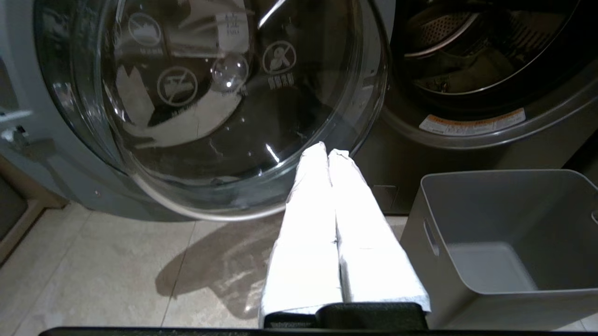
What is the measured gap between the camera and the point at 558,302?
20.54 inches

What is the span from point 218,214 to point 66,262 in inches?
30.06

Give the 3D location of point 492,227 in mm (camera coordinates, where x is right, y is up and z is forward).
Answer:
(523, -151, 827)

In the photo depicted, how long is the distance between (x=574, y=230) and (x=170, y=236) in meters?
1.037

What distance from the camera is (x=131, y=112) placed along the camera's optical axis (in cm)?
36.3

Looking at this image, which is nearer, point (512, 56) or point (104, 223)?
point (512, 56)

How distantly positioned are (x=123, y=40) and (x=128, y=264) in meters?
0.720

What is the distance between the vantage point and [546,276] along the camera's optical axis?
762 mm

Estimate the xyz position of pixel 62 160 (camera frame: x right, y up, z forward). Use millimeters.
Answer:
(-284, 14, 363)

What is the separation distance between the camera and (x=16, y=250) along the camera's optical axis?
0.894 metres

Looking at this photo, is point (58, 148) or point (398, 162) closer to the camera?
point (58, 148)

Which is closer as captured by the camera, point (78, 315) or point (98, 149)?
point (98, 149)

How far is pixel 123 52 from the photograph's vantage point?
332mm

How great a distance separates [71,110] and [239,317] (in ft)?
2.028

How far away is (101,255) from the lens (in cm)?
87.0

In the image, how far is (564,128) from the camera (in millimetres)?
712

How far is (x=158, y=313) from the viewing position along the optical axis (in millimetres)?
760
